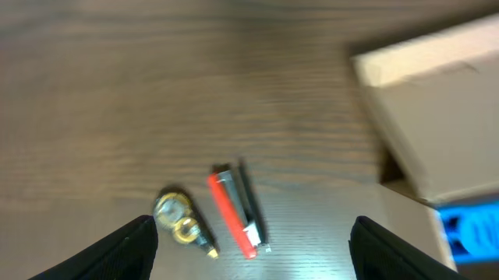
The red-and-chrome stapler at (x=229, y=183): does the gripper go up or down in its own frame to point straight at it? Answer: Down.
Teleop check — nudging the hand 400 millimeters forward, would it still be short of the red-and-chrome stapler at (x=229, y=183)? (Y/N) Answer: N.
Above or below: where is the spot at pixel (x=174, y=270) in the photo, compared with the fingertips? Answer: Below.
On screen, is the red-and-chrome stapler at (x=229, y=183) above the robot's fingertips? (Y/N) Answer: Y.
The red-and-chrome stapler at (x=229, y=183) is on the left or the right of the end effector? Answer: left
